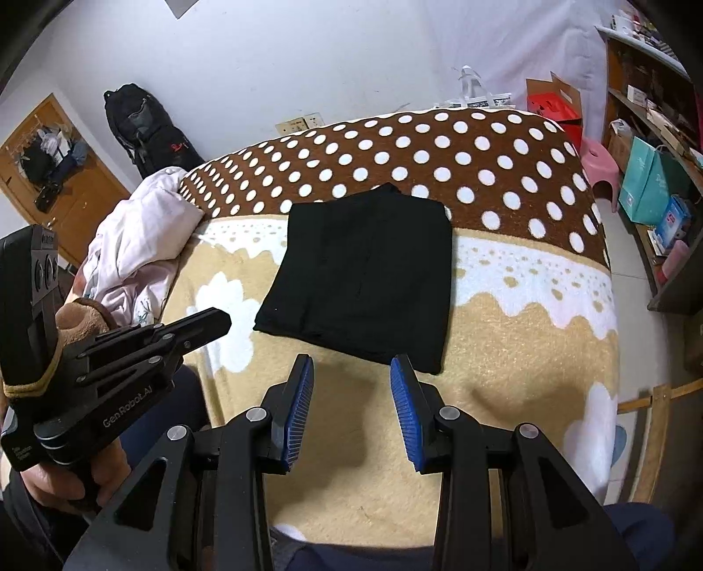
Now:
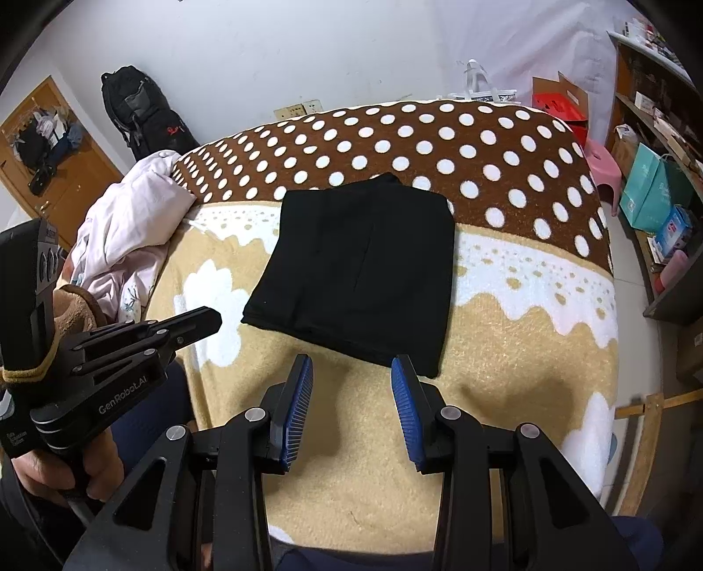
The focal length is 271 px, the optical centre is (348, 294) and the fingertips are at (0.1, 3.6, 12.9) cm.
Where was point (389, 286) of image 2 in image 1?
[391, 290]
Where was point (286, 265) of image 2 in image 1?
[294, 274]
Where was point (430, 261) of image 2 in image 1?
[430, 265]
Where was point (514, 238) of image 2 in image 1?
[510, 239]
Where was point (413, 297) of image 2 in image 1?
[415, 299]
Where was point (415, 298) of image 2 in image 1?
[417, 300]
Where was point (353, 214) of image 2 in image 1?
[356, 223]
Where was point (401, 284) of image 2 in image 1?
[403, 287]
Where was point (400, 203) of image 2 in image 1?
[400, 211]
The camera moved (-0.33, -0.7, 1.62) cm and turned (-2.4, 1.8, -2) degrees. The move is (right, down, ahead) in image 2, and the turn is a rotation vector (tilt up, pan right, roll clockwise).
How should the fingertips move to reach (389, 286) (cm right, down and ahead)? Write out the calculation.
Same point in image 1: (391, 290)
Lens distortion: small
Without the rotation = (391, 290) rotated by (2.4, -1.8, 2) degrees = (383, 280)
Shift in x = 383 - 389 = -6 px, too small to triangulate
Estimated depth ≈ 27.2 cm
Right of the camera = (x - centre x) · depth / focal length = (389 - 348) · 27.2 / 271 = 4.1 cm
Down from the camera = (y - centre y) · depth / focal length = (286 - 294) · 27.2 / 271 = -0.8 cm
From the fingertips = (right, down, depth) - fingertips = (4.1, -0.8, 27.2) - (0.1, 3.6, 12.9) = (4.0, -4.4, 14.3) cm
If I closed now, would that point be between the fingertips? no
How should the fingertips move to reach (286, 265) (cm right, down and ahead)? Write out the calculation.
Same point in image 1: (294, 274)
Lens distortion: small
Without the rotation = (294, 274) rotated by (2.4, -1.8, 2) degrees = (286, 260)
Shift in y = 260 - 265 = -5 px, too small to triangulate
Estimated depth ≈ 32.5 cm
Right of the camera ≈ -7.7 cm
Down from the camera ≈ -3.7 cm
From the fingertips = (right, down, depth) - fingertips = (-7.7, -3.7, 32.5) - (0.1, 3.6, 12.9) = (-7.8, -7.3, 19.6) cm
If I closed now, would that point be between the fingertips? no
